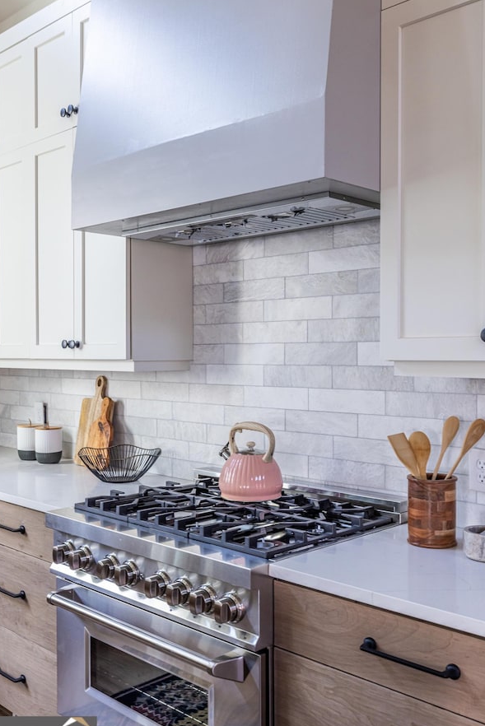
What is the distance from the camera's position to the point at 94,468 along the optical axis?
2.73 metres

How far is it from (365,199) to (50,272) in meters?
1.46

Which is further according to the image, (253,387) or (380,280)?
(253,387)

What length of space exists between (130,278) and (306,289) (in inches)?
25.5

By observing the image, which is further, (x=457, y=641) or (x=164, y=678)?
(x=164, y=678)

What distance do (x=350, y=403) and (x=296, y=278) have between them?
469 millimetres

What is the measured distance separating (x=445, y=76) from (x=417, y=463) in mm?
935

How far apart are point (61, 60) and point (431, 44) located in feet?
5.35

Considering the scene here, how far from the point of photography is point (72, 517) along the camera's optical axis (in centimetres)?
217

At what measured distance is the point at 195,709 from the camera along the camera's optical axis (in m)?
1.79

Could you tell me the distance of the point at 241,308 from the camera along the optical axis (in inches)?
102

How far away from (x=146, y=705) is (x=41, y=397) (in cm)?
193

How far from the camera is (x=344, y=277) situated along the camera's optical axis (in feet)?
7.39

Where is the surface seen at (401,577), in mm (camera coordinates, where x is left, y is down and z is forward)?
(-339, 457, 1519)

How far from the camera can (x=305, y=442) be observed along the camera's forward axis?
2380 mm

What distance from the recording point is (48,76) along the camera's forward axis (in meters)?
2.85

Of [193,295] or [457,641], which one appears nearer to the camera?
[457,641]

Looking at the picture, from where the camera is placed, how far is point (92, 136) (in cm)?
233

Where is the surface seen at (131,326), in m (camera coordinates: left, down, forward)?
(0.40, -0.13, 2.56)

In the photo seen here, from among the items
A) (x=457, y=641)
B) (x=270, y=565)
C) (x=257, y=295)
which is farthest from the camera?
(x=257, y=295)

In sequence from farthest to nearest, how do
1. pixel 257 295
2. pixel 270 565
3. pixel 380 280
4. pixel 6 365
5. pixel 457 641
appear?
1. pixel 6 365
2. pixel 257 295
3. pixel 380 280
4. pixel 270 565
5. pixel 457 641

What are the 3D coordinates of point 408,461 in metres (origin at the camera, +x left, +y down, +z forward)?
(-0.42, 0.25, 1.79)

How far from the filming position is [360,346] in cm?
222
